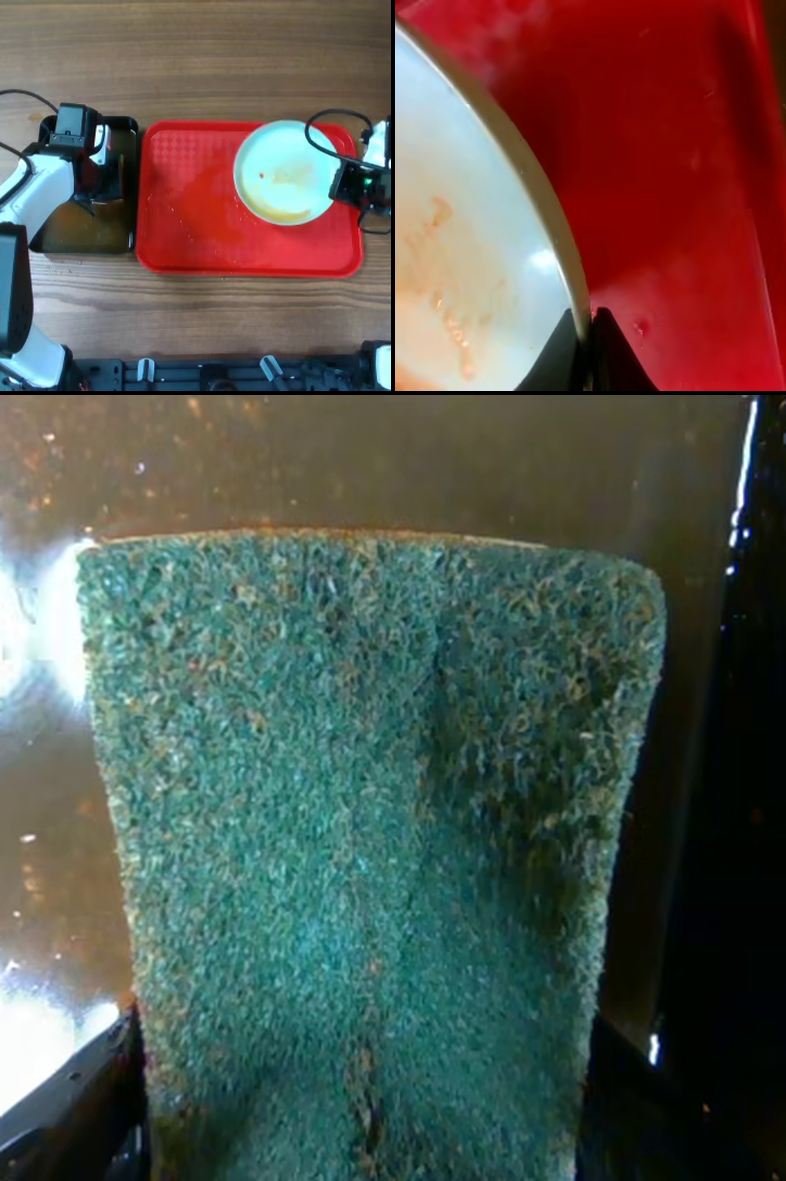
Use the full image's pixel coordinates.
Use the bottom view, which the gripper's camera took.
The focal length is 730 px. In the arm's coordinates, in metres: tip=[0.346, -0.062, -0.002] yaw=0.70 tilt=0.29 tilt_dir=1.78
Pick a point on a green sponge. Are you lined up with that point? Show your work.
Green sponge: at (362, 825)
Where the gripper would land: (355, 1036)
Gap right in the image: about -0.002 m
Gap up in the image: about 0.035 m
Image right, in the arm's axes = (cos(yaw), sin(yaw)) = (cos(0.70), sin(0.70)) = (0.765, 0.644)
Image up, in the arm's axes = (-sin(yaw), cos(yaw)) = (-0.644, 0.765)
Move = gap right * image right + gap up * image up = -0.002 * (0.765, 0.644) + 0.035 * (-0.644, 0.765) = (-0.024, 0.025) m
Goal = tip + move = (0.346, -0.062) + (-0.024, 0.025) = (0.322, -0.037) m
Distance to move = sqrt((-0.024)^2 + 0.025^2) = 0.035 m
Lined up (within 0.02 m)? 0.035 >= 0.02, so no
